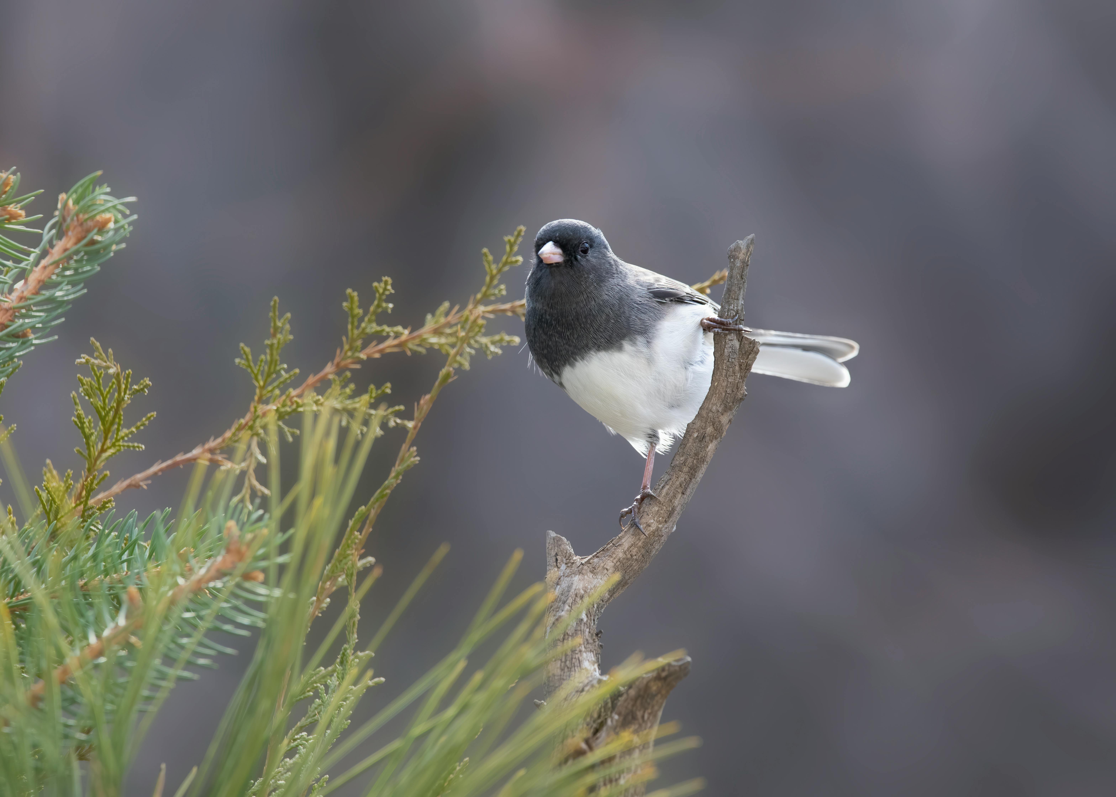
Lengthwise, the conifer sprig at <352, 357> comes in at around 15.6 cm.
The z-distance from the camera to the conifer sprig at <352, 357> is 30.6 cm.
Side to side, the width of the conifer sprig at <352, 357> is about 4.5 cm.
